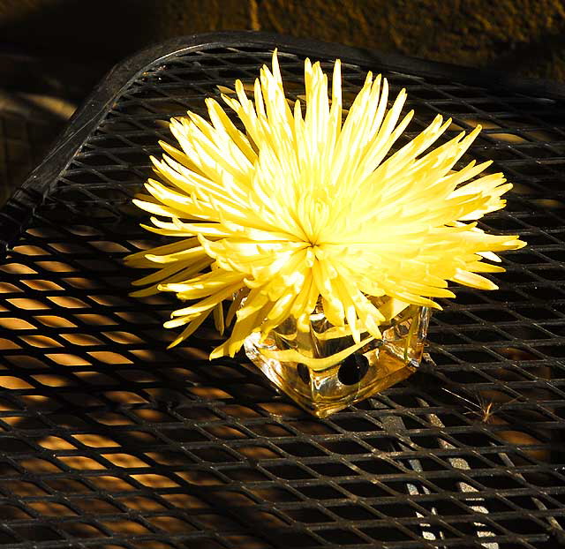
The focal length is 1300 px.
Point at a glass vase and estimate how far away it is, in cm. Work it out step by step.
Location: (344, 372)
Endpoints: (261, 370), (422, 349)
Span in the image = √((422 − 261)² + (370 − 349)²) = 162 px
Actual span ≈ 6.8 cm
Distance from the camera = focal length × actual span / span in the image = 1300 × 6.8 / 162 = 54.6 cm
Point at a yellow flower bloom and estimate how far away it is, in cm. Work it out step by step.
Location: (315, 211)
Endpoints: (153, 218), (502, 204)
Span in the image = √((502 − 153)² + (218 − 204)²) = 349 px
Actual span ≈ 13.9 cm
Distance from the camera = focal length × actual span / span in the image = 1300 × 13.9 / 349 = 51.8 cm
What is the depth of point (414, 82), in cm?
68.9
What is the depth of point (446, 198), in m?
0.515
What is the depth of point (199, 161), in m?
0.531
